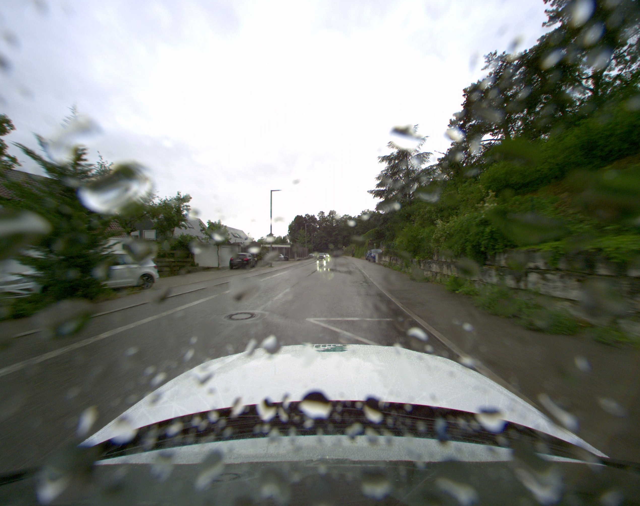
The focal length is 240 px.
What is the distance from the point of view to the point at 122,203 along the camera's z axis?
642 inches

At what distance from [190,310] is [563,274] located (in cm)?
854

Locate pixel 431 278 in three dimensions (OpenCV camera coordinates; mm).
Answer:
(5076, 1140, 11111)

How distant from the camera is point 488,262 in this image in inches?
289

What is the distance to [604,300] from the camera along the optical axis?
13.1ft

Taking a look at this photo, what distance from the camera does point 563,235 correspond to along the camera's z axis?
567 cm

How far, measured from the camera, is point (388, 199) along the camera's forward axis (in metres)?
30.1

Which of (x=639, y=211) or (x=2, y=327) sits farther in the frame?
(x=2, y=327)

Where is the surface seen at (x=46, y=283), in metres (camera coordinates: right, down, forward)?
(-6.88, 0.77, 6.27)

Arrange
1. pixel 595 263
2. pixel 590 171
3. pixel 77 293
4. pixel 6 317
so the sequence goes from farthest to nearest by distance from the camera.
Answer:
pixel 590 171 > pixel 77 293 > pixel 6 317 > pixel 595 263

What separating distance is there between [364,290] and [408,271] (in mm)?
4977

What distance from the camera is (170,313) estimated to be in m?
6.37

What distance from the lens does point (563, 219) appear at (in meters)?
5.93

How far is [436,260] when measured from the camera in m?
10.9

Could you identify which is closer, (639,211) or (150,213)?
(639,211)

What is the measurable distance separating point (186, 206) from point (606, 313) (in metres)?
25.3

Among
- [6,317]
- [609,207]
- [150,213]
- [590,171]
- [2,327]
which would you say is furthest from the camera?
[150,213]

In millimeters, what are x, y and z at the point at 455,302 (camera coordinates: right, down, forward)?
(3765, 1362, 6764)

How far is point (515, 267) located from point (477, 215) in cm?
205

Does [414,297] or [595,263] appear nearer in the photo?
[595,263]

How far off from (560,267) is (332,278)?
34.6 feet

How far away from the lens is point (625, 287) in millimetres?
3650

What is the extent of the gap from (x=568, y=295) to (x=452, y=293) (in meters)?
3.64
